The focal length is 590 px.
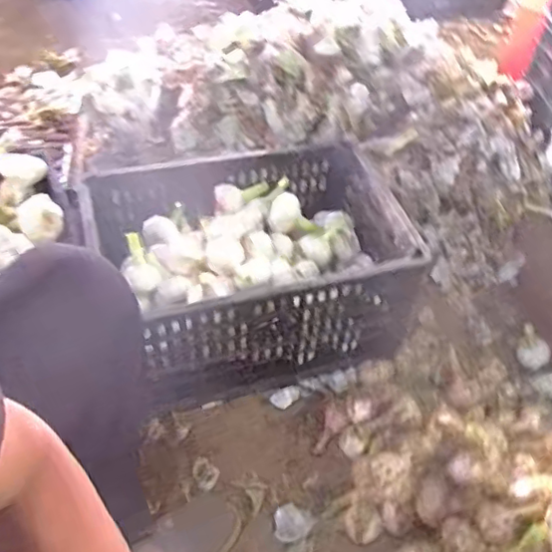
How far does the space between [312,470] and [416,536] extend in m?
0.165

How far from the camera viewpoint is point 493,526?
66.7cm

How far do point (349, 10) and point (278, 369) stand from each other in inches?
31.08

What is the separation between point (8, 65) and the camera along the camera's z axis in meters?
1.732

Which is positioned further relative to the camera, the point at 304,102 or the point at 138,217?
the point at 304,102

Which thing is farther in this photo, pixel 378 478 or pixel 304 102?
pixel 304 102

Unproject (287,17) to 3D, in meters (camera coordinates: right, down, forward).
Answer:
(0.024, -0.526, 1.228)

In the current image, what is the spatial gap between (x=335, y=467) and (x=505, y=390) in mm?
297

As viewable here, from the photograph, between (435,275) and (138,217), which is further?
(435,275)

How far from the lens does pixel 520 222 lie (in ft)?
3.557

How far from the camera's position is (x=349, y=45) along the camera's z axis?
108.8 cm

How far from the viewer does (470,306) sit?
105.9cm

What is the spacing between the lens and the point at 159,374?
2.619 ft

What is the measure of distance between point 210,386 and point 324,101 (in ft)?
1.794

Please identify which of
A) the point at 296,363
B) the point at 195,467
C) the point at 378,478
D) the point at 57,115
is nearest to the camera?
the point at 378,478

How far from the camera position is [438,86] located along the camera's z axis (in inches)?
43.55

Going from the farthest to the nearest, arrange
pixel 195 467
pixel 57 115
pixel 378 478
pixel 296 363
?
1. pixel 57 115
2. pixel 296 363
3. pixel 195 467
4. pixel 378 478

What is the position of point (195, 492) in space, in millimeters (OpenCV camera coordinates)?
(-107, 289, 787)

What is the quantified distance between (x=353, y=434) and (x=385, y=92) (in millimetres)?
639

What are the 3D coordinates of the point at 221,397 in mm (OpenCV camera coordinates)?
(-80, 179, 879)

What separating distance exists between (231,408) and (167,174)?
36.8cm

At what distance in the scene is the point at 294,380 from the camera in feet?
2.989

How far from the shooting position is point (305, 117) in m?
1.118
